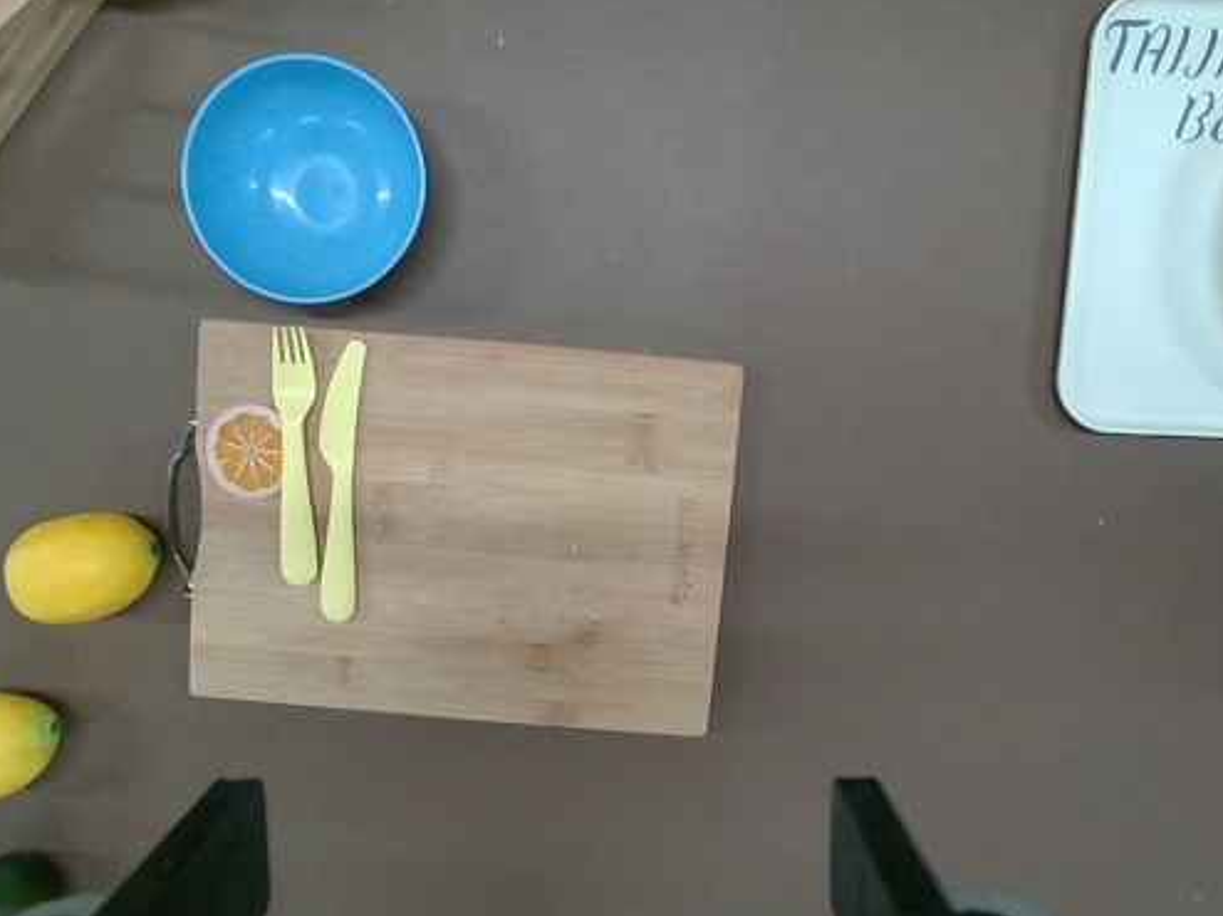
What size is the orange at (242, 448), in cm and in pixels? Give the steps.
Real size ≈ 5.6 cm
Endpoints: (242, 404), (242, 496)
Size in the image = 496 - 404 = 92 px
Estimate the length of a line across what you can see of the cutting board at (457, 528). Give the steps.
Real size ≈ 32.3 cm
Endpoints: (200, 507), (723, 550)
Size in the image = √((723 - 200)² + (550 - 507)²) = 525 px
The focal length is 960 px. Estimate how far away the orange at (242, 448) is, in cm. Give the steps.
Distance = focal length · real size / size in the image = 960 · 5.6 / 92 = 58.4 cm
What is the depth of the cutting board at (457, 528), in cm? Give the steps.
Distance = focal length · real size / size in the image = 960 · 32.3 / 525 = 59.1 cm
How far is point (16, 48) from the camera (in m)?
0.551
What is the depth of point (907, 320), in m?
0.594
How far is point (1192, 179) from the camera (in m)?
0.583
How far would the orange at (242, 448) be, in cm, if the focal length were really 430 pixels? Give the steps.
Distance = focal length · real size / size in the image = 430 · 5.6 / 92 = 26.2 cm
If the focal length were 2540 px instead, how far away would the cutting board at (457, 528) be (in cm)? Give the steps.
Distance = focal length · real size / size in the image = 2540 · 32.3 / 525 = 156.3 cm
